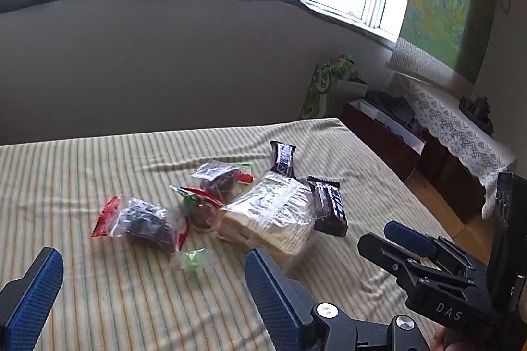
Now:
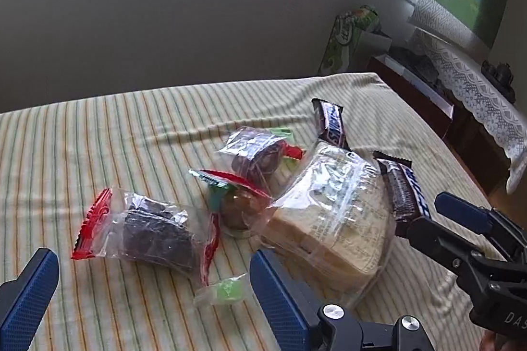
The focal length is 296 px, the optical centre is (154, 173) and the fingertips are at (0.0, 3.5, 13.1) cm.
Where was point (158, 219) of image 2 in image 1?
[148, 213]
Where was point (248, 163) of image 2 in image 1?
[209, 184]
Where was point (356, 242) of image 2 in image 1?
[283, 233]
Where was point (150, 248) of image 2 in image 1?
[143, 229]
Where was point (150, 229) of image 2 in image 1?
[143, 218]
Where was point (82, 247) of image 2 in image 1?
[99, 229]
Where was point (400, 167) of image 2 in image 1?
[325, 186]
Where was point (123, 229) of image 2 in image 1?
[126, 218]
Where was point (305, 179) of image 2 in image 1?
[248, 194]
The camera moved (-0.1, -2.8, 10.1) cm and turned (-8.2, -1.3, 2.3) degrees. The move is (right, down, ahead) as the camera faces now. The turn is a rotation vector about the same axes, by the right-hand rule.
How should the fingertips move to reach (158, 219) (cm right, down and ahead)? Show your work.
Same point in image 1: (148, 213)
Lens distortion: small
With the camera's turn undone = (148, 213) rotated by (8.2, 1.3, -2.3) degrees = (155, 170)
Parallax in y = 170 - 219 = -49 px
Pixels from centre = 170 - 173 = -3 px
Depth = (focal length * move down - pixels from centre * move ahead) / parallax = (296 * (-2.8) - (-3) * 10.1) / (-49) = (-828.8 - (-30.3)) / (-49) = -798.5 / (-49) = 16.3 cm
Right of the camera = (x - centre x) * depth / focal length = (158 - 154) * 16.3 / 296 = 0.2 cm
Down from the camera = (y - centre y) * depth / focal length = (219 - 173) * 16.3 / 296 = 2.5 cm
Offset = (right, down, depth) - fingertips = (0.2, 2.5, 16.3) - (0.0, 3.5, 13.1) = (0.2, -1.0, 3.2) cm
Between the fingers? no
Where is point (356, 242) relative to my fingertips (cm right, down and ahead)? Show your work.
Same point in image 1: (283, 233)
Lens distortion: too large to triangulate
Depth by eye: about 14.4 cm
Right of the camera: about 12.1 cm
Down from the camera: about 4.1 cm
Offset = (right, down, depth) - fingertips = (12.1, 4.1, 14.4) - (0.0, 3.5, 13.1) = (12.1, 0.6, 1.3) cm
Between the fingers? no
